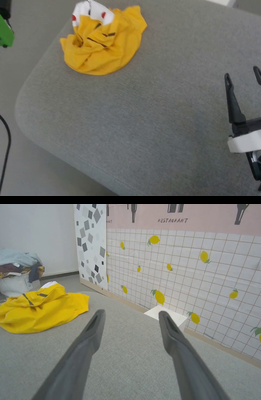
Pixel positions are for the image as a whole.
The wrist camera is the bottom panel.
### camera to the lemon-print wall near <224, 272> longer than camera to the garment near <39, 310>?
yes

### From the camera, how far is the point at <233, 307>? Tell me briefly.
65.4 cm or so.

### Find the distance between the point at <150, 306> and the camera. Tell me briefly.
100.2 cm, roughly.

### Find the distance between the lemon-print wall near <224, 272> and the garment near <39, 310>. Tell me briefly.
Best guess: 75.8 cm.

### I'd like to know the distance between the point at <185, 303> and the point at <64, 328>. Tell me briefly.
Approximately 69.9 cm.

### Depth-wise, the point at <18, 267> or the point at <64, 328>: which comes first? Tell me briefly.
The closer one is the point at <64, 328>.

